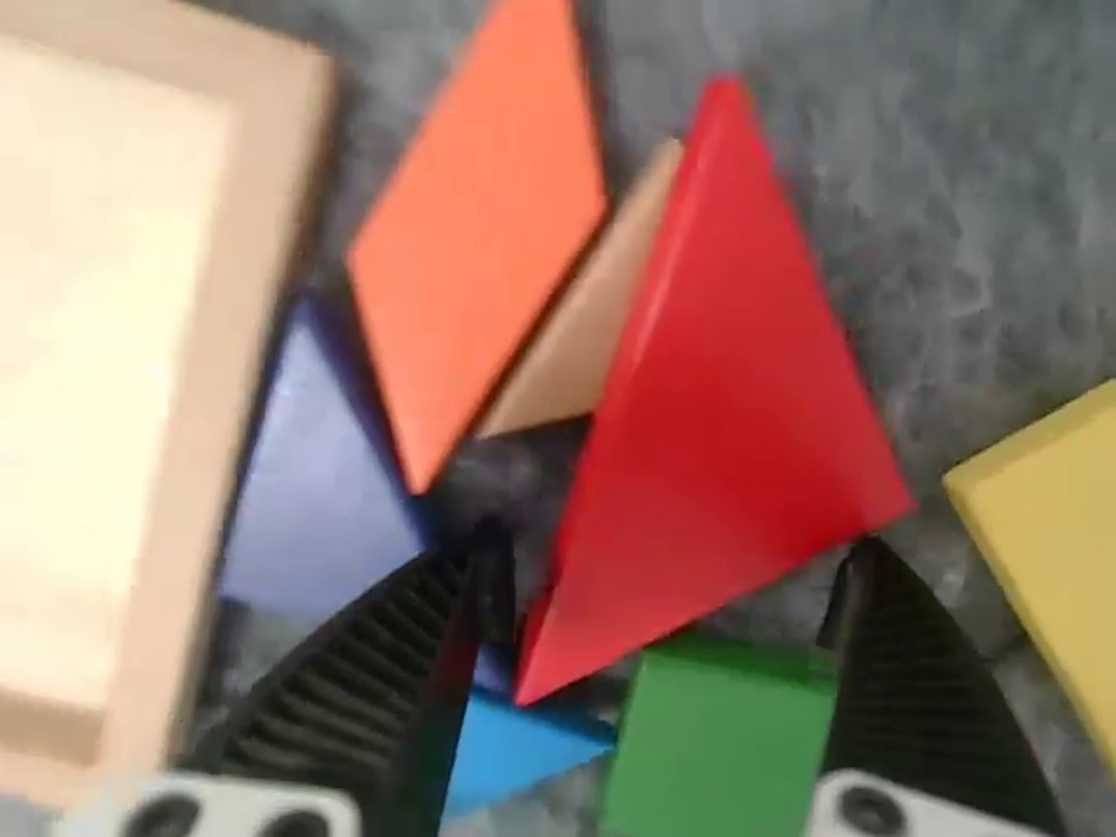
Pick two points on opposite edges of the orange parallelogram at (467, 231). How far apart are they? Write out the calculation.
Real span: about 2.7 cm
Edges: (387, 183), (560, 288)
Apparent span = sqrt((560 - 387)^2 + (288 - 183)^2) = 202 px
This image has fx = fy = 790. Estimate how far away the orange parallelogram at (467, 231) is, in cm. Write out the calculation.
Depth = focal length * real span / apparent span = 790 * 2.7 / 202 = 10.6 cm
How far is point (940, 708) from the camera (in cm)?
8.6
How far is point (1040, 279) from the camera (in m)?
0.114
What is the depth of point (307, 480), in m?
0.115
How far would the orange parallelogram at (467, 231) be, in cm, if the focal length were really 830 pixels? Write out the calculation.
Depth = focal length * real span / apparent span = 830 * 2.7 / 202 = 11.1 cm
